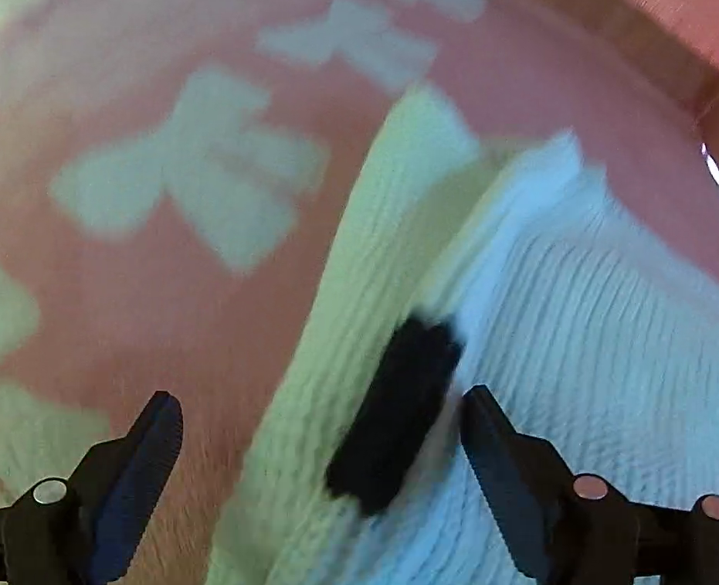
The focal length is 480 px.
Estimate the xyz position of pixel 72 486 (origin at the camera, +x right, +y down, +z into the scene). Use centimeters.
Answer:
(-5.2, 3.7, 7.1)

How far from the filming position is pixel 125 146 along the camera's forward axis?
18.5 cm

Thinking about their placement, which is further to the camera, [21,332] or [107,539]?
[21,332]

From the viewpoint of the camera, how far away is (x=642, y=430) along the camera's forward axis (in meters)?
0.17

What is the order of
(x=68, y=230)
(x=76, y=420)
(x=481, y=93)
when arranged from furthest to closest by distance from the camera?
(x=481, y=93)
(x=68, y=230)
(x=76, y=420)

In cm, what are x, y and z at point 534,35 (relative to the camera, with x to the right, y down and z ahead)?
(16.5, -22.9, 36.7)

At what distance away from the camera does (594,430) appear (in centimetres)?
16.1

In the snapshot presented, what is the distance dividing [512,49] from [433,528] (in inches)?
13.81

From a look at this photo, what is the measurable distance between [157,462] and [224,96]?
186 mm

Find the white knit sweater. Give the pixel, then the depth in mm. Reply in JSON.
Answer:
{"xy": [614, 384], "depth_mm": 175}

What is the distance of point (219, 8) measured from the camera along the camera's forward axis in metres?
0.26

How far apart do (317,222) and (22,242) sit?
11.8 centimetres

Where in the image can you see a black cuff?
[394, 415]

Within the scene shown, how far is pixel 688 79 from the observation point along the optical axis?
0.39 metres

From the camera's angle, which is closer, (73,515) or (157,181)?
(73,515)

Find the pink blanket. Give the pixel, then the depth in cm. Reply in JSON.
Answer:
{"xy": [27, 198], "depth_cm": 15.4}

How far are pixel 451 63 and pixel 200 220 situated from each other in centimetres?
21.0

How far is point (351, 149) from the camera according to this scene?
221 mm

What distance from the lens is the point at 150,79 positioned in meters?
0.21

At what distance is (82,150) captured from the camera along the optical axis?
17.5 centimetres
